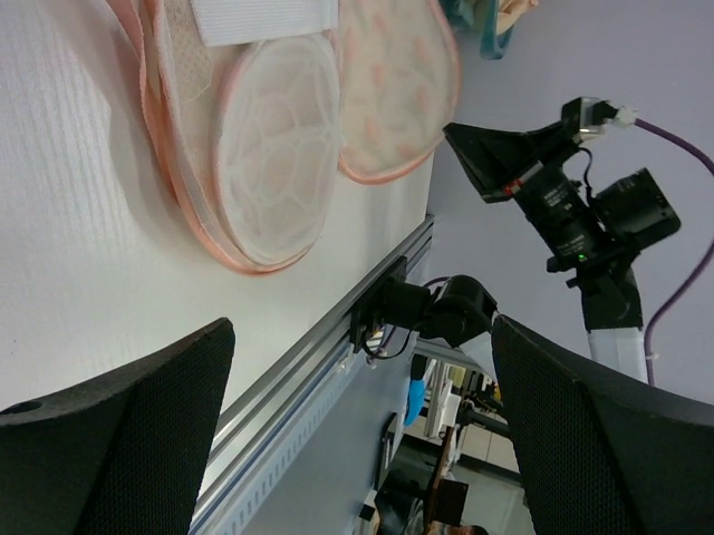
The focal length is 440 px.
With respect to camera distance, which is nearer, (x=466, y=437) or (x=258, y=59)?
(x=258, y=59)

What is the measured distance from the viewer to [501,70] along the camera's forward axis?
73.2 cm

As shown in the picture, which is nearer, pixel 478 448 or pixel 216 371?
pixel 216 371

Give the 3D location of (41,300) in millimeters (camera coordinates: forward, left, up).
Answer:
(172, 128, -12)

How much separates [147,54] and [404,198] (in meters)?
0.496

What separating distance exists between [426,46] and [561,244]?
10.01 inches

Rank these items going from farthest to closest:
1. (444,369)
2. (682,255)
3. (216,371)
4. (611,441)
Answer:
(444,369) → (682,255) → (216,371) → (611,441)

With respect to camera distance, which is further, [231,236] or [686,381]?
[686,381]

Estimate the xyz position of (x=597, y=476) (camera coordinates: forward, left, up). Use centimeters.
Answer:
(8.0, -4.3, -3.8)

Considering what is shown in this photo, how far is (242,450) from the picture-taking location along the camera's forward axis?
353 millimetres

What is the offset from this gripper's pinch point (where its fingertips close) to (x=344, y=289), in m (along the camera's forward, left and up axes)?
(0.344, 0.020, -0.003)

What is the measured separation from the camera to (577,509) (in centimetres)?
8.8

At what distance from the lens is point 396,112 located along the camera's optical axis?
1.503ft

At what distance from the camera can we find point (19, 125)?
151 millimetres

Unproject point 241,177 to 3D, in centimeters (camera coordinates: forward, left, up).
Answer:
(23.2, 6.5, 4.9)

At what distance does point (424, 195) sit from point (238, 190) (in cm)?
55.9

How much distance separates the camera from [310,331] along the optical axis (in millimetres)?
439

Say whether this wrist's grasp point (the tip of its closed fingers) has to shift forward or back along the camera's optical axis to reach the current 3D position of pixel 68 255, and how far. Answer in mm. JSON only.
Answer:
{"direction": "forward", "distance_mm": 29}

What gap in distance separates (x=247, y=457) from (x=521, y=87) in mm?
695

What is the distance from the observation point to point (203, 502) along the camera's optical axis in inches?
12.28

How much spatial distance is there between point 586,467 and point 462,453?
4.568 meters

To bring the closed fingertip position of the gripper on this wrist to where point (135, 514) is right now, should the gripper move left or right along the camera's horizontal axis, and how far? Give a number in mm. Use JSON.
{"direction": "left", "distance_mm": 44}

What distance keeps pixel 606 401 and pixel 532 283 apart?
809mm

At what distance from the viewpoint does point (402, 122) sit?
461 millimetres

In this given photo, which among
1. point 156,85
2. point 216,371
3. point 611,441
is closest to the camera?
point 611,441

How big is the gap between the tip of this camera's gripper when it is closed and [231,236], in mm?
116

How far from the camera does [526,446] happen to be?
11.5 centimetres
